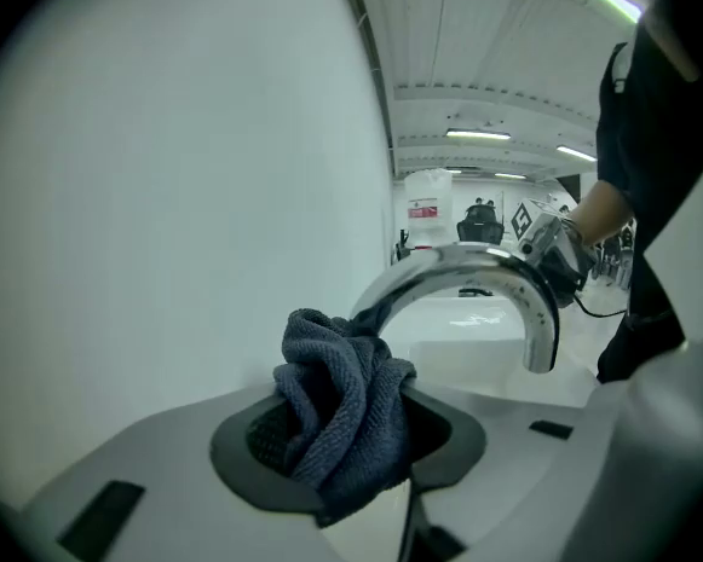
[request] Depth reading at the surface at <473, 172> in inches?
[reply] 176.5
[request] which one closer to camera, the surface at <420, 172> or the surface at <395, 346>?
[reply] surface at <395, 346>
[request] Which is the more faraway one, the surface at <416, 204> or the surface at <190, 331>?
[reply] surface at <416, 204>
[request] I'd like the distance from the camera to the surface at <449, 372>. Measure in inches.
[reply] 14.4
